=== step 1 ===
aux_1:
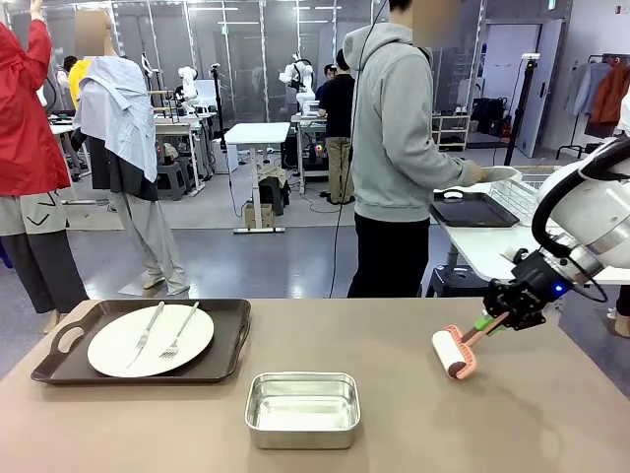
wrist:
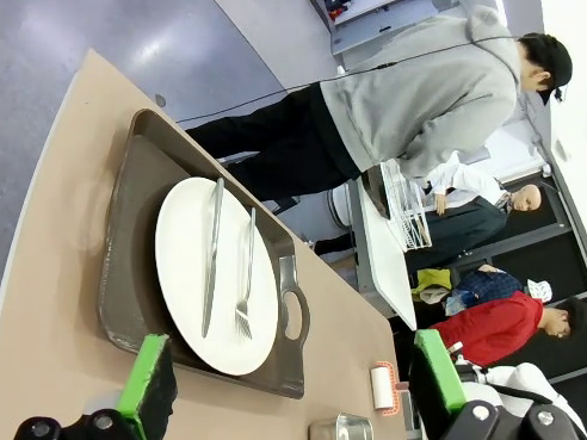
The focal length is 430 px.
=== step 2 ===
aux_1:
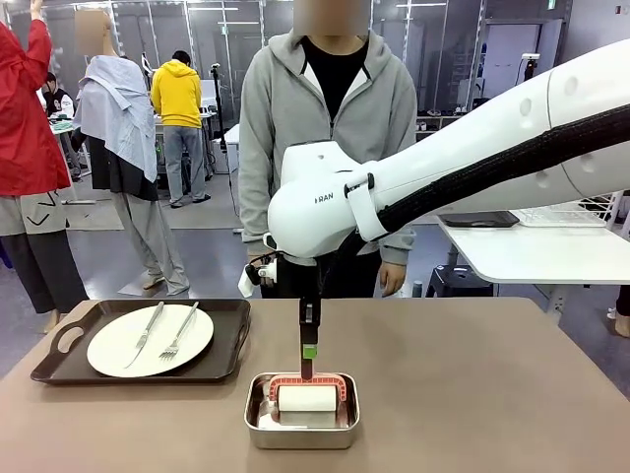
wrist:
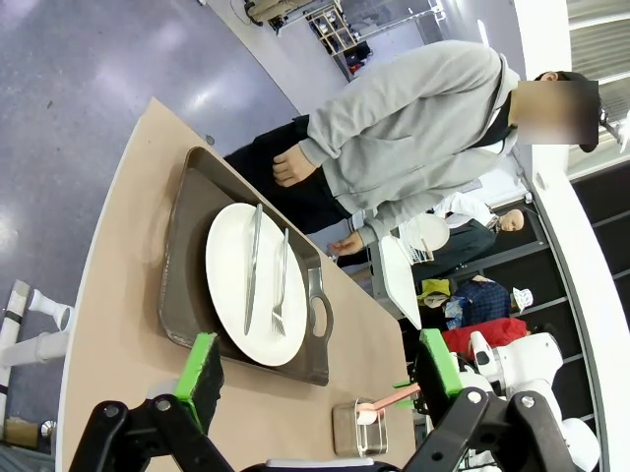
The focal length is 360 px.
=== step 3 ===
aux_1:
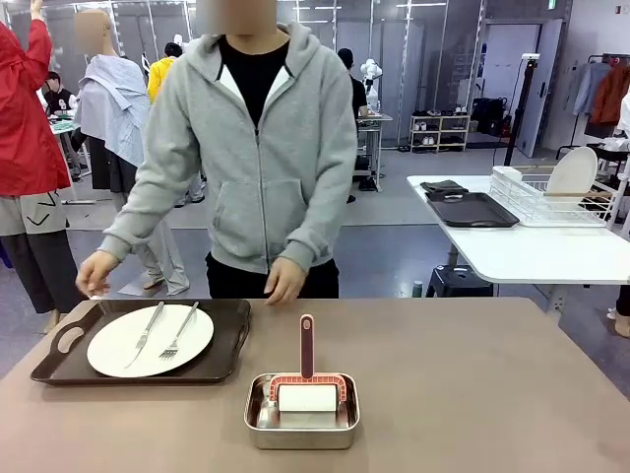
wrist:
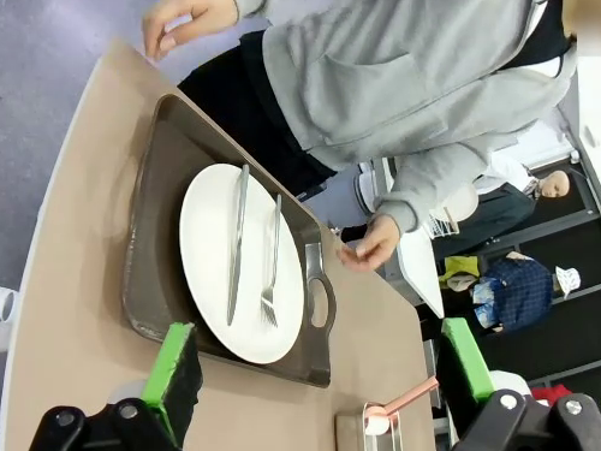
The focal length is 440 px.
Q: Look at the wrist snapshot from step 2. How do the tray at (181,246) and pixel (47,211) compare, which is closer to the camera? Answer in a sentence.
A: I'd say the tray at (181,246).
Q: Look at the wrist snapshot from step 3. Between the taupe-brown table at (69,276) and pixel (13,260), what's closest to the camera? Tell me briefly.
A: The taupe-brown table at (69,276), by the look of it.
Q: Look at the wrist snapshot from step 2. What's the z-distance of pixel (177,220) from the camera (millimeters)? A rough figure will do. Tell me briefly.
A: Depth: 437 millimetres.
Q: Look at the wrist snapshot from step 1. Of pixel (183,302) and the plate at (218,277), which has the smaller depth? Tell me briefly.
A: Going with pixel (183,302).
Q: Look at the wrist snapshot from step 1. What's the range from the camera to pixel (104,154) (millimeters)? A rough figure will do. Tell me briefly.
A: Around 438 millimetres.
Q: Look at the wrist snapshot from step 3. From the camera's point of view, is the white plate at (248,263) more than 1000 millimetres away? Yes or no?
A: no
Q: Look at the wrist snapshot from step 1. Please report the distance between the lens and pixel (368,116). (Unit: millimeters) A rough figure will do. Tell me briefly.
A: Around 1223 millimetres.
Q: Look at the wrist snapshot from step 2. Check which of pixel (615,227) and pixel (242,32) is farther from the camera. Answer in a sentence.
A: Pixel (615,227) is further away.
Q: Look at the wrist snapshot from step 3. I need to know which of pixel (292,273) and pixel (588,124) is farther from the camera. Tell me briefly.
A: pixel (588,124)
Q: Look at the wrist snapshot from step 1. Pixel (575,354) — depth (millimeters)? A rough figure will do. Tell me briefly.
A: Around 3438 millimetres.
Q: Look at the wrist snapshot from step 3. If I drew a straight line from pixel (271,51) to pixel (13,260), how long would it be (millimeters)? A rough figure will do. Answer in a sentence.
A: The distance is about 901 millimetres.
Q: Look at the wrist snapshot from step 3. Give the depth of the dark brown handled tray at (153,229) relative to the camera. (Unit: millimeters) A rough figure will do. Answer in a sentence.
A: I'd estimate 439 millimetres.
